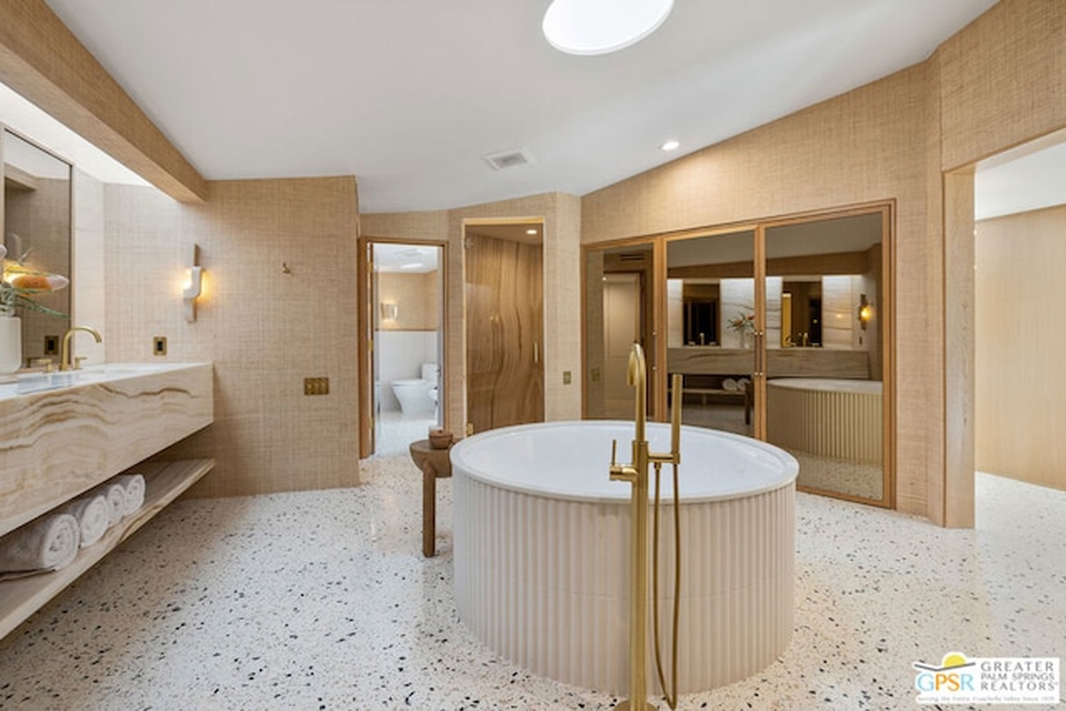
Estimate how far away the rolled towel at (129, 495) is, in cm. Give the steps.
Opposite edges: (123, 475), (135, 513)
Actual size ≈ 18.4 cm
Size in pixels = √((135 − 123)² + (513 − 475)²) = 40 px
Focal length ≈ 490 px
Depth = focal length × actual size / size in pixels = 490 × 18.4 / 40 = 225.4 cm
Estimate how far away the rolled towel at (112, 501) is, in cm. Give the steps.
Opposite edges: (107, 482), (119, 522)
Actual size ≈ 17.7 cm
Size in pixels = √((119 − 107)² + (522 − 482)²) = 42 px
Depth = focal length × actual size / size in pixels = 490 × 17.7 / 42 = 206.5 cm
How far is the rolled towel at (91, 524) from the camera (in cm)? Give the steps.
Opposite edges: (78, 498), (95, 543)
Actual size ≈ 18.1 cm
Size in pixels = √((95 − 78)² + (543 − 498)²) = 48 px
Depth = focal length × actual size / size in pixels = 490 × 18.1 / 48 = 184.8 cm
